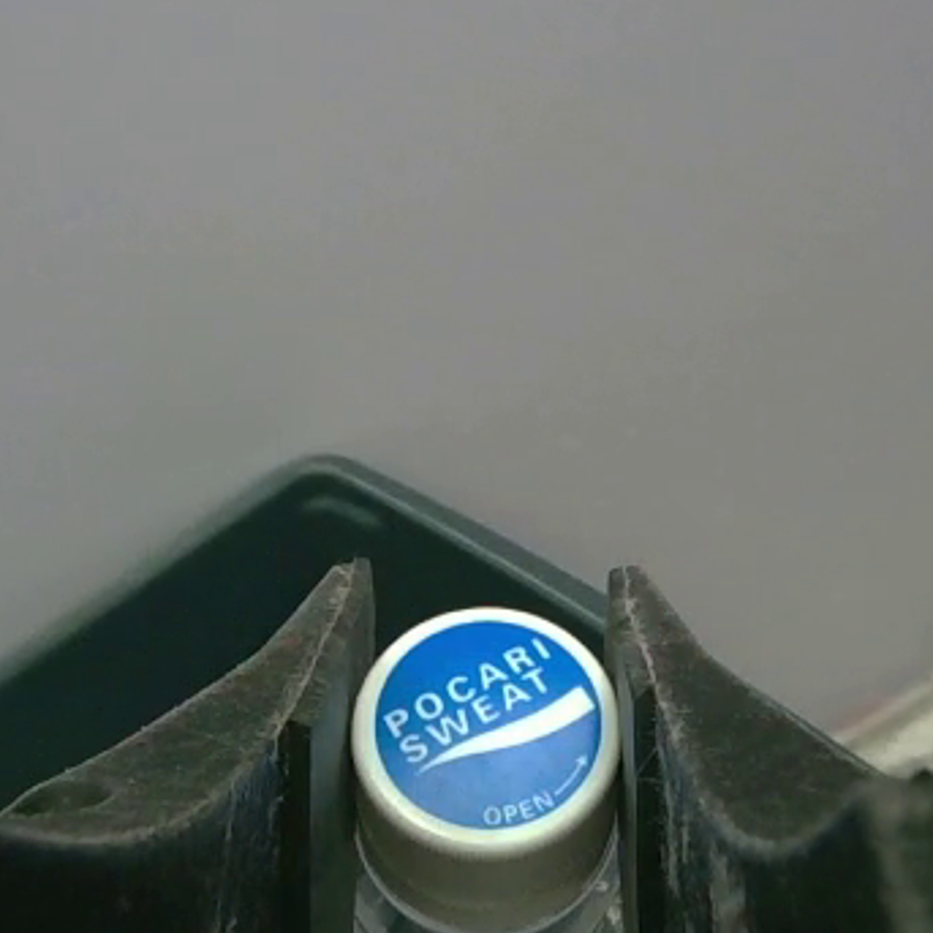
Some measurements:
narrower than 0.05 m, the blue label? True or false?
true
Please report the distance between the lens and the blue label. Give it in m. Roughly is fine. Use a full sentence.
The range from the camera to the blue label is 0.11 m.
